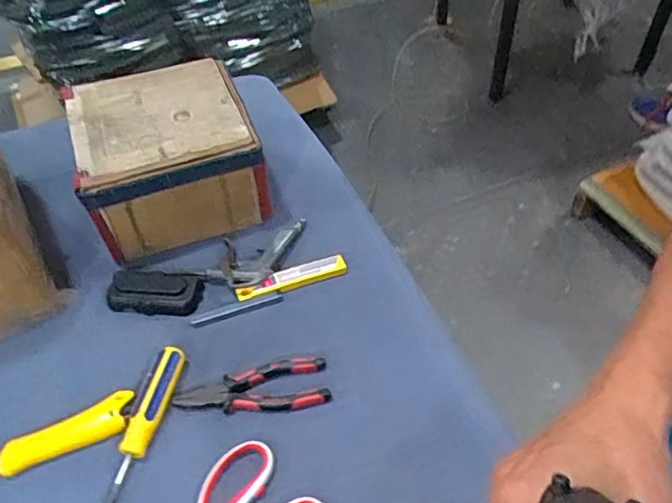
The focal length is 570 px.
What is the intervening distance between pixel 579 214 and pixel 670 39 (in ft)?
2.369

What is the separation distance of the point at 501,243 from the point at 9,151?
52.30 inches

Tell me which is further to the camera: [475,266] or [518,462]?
[475,266]

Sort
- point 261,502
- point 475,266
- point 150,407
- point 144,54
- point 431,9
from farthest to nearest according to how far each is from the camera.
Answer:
point 431,9, point 144,54, point 475,266, point 150,407, point 261,502

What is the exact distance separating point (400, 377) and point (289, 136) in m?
0.392

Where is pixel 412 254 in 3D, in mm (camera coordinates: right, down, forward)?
(226, 8, 1669)

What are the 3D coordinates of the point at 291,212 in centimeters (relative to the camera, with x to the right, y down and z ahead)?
(-5.9, -5.2, 75.5)

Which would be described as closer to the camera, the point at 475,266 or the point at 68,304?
the point at 68,304

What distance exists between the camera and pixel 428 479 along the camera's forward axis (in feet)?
1.739

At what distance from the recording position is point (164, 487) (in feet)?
1.734

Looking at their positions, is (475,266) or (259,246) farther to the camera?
(475,266)

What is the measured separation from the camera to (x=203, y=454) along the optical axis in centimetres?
54.4

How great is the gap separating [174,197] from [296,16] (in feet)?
4.808

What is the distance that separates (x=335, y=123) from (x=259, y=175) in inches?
55.38

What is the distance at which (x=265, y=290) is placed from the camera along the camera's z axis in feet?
2.208

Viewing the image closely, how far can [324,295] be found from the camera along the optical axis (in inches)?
26.64

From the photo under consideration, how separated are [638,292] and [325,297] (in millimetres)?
1294

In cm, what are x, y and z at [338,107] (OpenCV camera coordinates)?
(1.0, -55.2, 217.3)

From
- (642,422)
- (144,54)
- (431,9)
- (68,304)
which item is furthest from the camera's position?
(431,9)

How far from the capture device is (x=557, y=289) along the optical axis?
5.364ft

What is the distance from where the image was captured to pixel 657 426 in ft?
0.930

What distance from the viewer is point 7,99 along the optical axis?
93.48 inches

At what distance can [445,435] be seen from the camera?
1.860 ft
